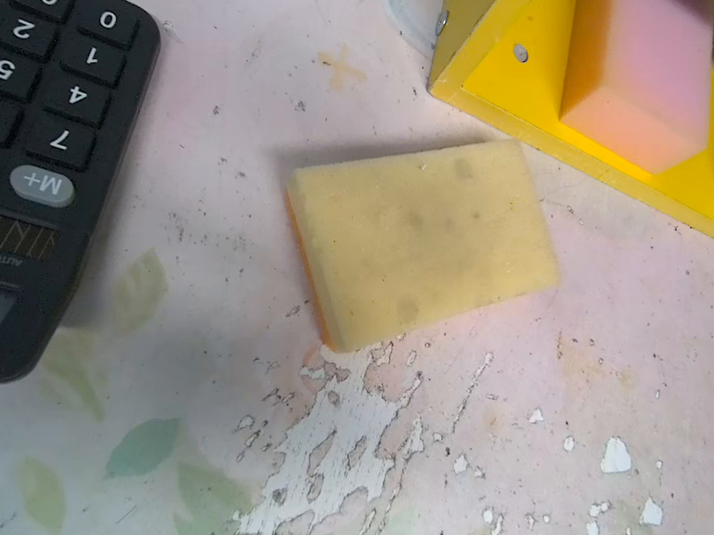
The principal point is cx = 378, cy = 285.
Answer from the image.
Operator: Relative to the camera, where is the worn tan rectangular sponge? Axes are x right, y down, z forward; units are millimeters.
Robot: (26, -33, 193)
